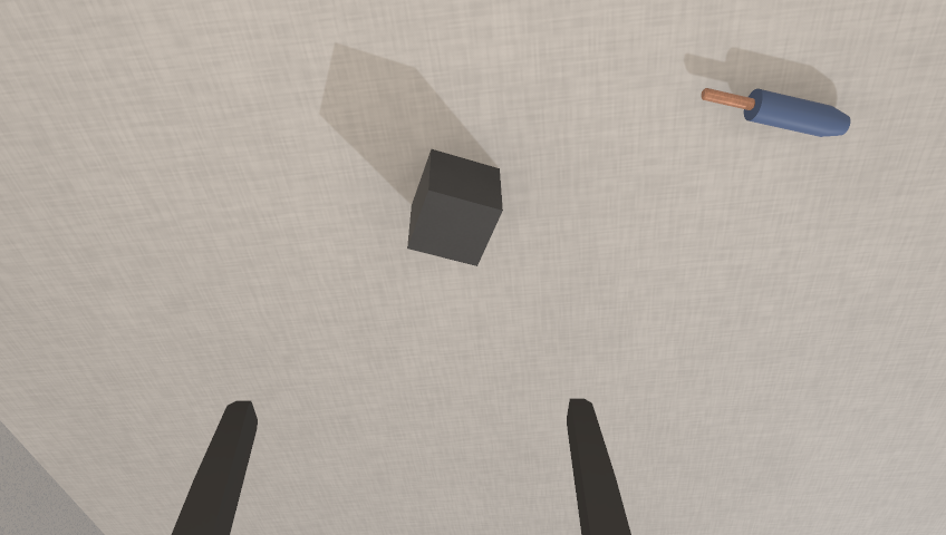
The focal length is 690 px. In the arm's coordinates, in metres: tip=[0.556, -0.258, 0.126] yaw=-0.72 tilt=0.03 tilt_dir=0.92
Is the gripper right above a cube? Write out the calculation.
Cube: at (455, 208)
Where the gripper would land: (432, 105)
Error right in the image ≈ 0.008 m
Error up in the image ≈ -0.025 m
Image right, in the arm's axes = (cos(yaw), sin(yaw)) = (cos(-0.72), sin(-0.72)) = (0.752, -0.659)
Image up, in the arm's axes = (-sin(yaw), cos(yaw)) = (0.659, 0.752)
Move = error right · image right + error up · image up = 0.008 · (0.752, -0.659) + (-0.025) · (0.659, 0.752) = (-0.010, -0.024) m
New position = tip + move = (0.556, -0.258) + (-0.010, -0.024) = (0.546, -0.282) m
Distance to move = √((-0.010)² + (-0.024)²) = 0.026 m
Lined up (within 0.02 m)? 0.026 ≥ 0.02, so no
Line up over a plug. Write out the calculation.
Plug: at (784, 112)
Where the gripper would land: (432, 105)
Error right in the image ≈ 0.116 m
Error up in the image ≈ 0.003 m
Image right, in the arm's axes = (cos(yaw), sin(yaw)) = (cos(-0.72), sin(-0.72)) = (0.752, -0.659)
Image up, in the arm's axes = (-sin(yaw), cos(yaw)) = (0.659, 0.752)
Move = error right · image right + error up · image up = 0.116 · (0.752, -0.659) + 0.003 · (0.659, 0.752) = (0.089, -0.074) m
New position = tip + move = (0.556, -0.258) + (0.089, -0.074) = (0.645, -0.332) m
Distance to move = √(0.089² + (-0.074)²) = 0.116 m
Lined up before the move (within 0.02 m)? 0.116 ≥ 0.02, so no
